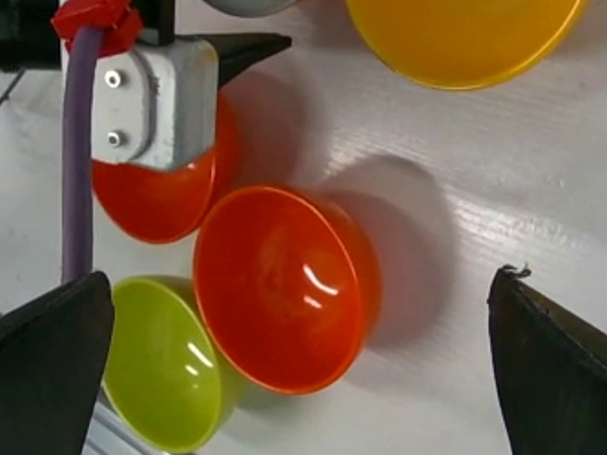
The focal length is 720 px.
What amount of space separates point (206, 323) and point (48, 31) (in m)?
0.185

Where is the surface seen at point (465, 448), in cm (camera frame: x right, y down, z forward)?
(8.8, 12.0, 38.8)

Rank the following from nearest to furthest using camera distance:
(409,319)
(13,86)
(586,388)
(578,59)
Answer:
(586,388), (578,59), (409,319), (13,86)

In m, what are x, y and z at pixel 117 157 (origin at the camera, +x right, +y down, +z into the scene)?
(-0.062, -0.023, 0.239)

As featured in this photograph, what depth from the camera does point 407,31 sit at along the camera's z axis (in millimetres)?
316

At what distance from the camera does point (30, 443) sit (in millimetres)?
112

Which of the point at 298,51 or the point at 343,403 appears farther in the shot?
the point at 343,403

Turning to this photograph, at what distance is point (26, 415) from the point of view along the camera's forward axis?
11.0 cm

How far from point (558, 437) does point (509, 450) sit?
29.1 cm

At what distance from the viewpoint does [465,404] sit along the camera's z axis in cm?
38.3

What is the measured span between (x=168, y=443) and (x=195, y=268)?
0.406 feet

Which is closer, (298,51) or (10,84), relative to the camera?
(298,51)

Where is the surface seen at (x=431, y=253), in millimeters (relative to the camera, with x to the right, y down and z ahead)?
(67, 14, 377)

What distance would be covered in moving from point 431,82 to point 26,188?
0.402 meters

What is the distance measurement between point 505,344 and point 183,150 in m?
0.138

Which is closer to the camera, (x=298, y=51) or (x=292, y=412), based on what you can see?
(x=298, y=51)

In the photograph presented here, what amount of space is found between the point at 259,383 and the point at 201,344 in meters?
0.087

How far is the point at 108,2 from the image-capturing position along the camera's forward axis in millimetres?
213

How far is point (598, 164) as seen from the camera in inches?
12.47

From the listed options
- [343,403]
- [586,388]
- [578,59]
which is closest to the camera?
[586,388]

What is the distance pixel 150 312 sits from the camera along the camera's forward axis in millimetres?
466

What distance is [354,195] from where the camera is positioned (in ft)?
1.309

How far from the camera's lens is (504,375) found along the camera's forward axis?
5.28 inches
